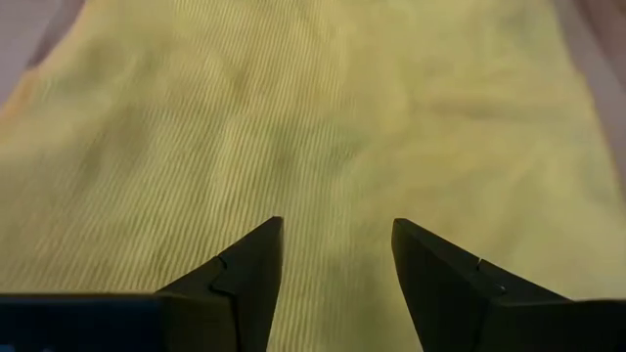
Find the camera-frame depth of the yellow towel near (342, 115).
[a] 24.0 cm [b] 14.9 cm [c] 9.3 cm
b

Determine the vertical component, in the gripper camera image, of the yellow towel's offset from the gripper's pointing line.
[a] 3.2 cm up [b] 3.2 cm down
a

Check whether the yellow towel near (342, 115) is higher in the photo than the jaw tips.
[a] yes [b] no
a

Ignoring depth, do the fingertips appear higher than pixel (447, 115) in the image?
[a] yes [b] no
b

